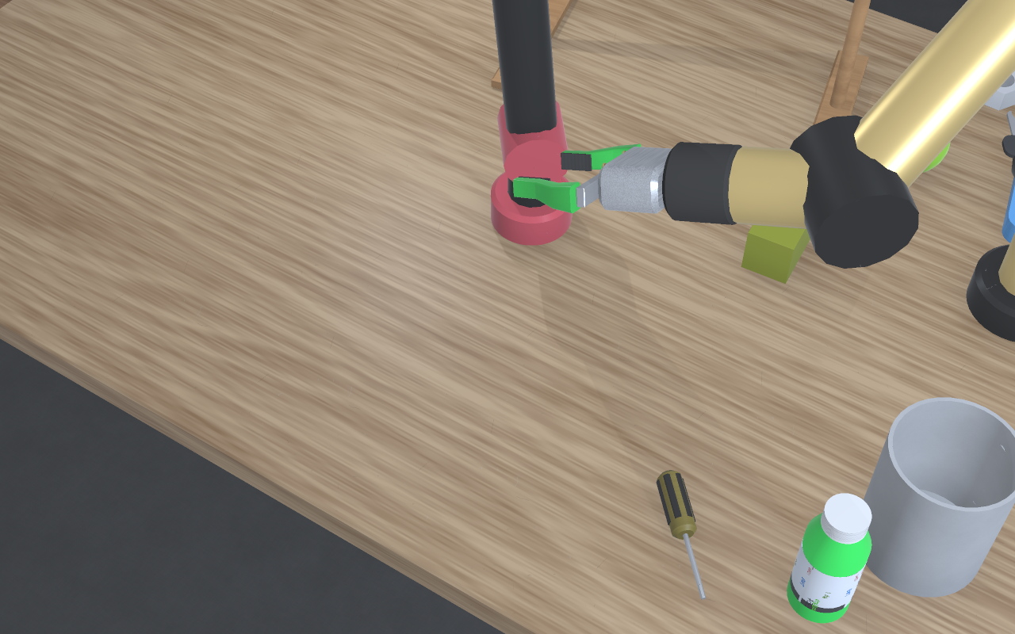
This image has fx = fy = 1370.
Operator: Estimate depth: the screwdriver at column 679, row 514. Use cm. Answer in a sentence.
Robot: Relative to the camera, the screwdriver at column 679, row 514 sits at a depth of 97.7 cm.
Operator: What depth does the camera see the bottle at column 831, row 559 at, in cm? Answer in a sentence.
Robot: The bottle at column 831, row 559 sits 88.6 cm from the camera.
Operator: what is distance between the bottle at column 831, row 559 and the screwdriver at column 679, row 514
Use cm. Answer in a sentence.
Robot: A string stretched from the bottle at column 831, row 559 to the screwdriver at column 679, row 514 would measure 12.7 cm.
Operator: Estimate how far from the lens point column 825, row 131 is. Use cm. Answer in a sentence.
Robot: The picture puts point column 825, row 131 at a depth of 84.0 cm.
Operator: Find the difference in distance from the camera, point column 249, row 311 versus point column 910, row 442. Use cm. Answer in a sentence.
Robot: The front-to-back separation from point column 910, row 442 back to point column 249, row 311 is 16.1 cm.
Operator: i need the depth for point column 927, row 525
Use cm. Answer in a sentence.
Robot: Along the camera's viewing axis, point column 927, row 525 is 89.5 cm out.
